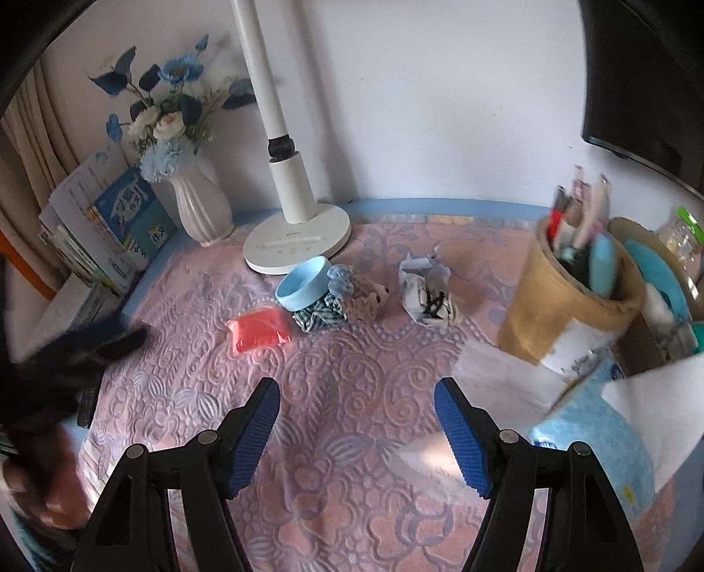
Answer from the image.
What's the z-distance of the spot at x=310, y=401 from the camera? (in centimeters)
23.1 cm
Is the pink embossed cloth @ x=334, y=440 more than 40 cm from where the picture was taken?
nope
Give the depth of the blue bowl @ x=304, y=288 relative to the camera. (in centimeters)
26.2 cm
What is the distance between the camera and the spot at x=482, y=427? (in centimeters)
7.4 cm
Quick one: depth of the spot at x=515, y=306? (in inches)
7.0 in
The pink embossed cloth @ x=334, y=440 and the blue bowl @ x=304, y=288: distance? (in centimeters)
14.4 cm
